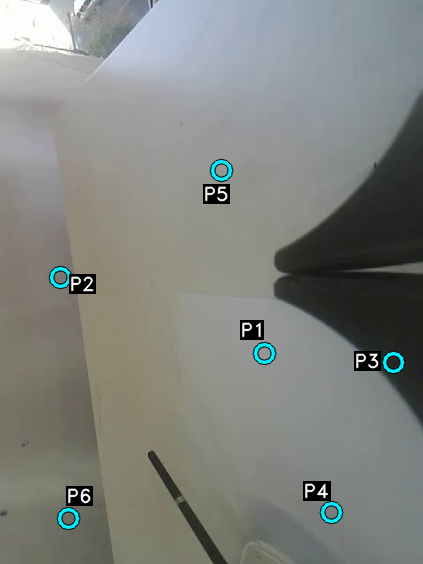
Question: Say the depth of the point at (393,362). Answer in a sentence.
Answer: Along the camera's viewing axis, the point at (393,362) is 6.8cm out.

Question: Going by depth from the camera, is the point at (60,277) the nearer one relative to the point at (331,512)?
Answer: no

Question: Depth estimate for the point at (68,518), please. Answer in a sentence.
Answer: In this image, the depth of the point at (68,518) is roughly 79.5cm.

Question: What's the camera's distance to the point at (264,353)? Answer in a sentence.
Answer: The range from the camera to the point at (264,353) is 36.2cm.

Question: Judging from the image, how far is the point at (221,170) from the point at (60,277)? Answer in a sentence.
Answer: Measured in 3D, the distance from the point at (221,170) to the point at (60,277) is 49.5cm.

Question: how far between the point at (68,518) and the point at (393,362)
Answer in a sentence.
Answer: From the point at (68,518) to the point at (393,362) it is 87.5cm.

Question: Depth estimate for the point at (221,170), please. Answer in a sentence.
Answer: Relative to the camera, the point at (221,170) sits at a depth of 37.7cm.

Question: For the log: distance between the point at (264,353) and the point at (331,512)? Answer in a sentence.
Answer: Taking depth into account, the point at (264,353) and the point at (331,512) are 12.4cm apart.

